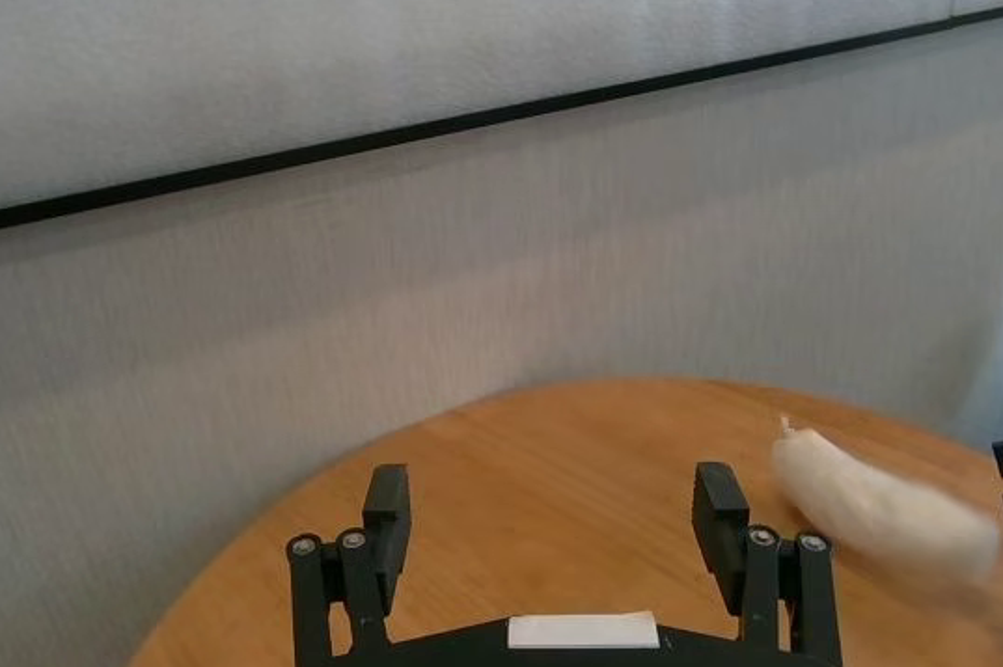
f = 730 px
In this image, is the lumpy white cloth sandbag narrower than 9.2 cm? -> yes
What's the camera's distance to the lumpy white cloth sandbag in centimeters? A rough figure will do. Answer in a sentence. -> The depth is 41 cm.
